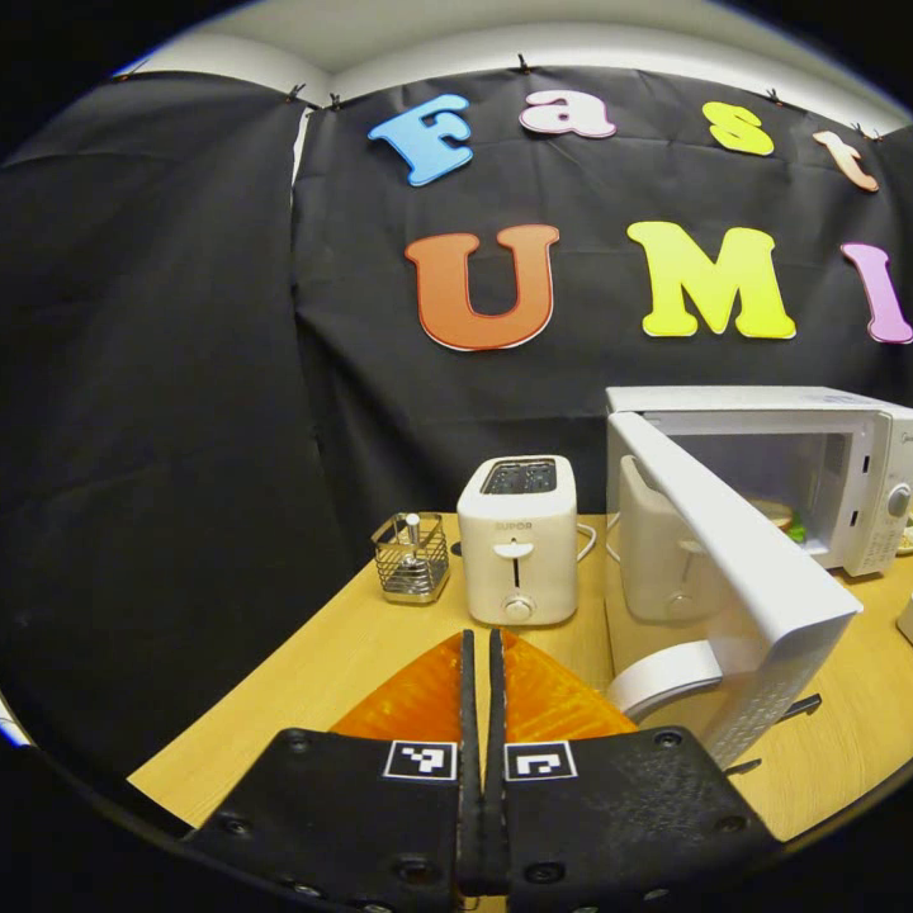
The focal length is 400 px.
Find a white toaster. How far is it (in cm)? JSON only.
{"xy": [518, 502], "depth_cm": 40.1}
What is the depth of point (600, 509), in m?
0.797
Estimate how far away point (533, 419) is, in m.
0.780
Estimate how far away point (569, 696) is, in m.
0.090
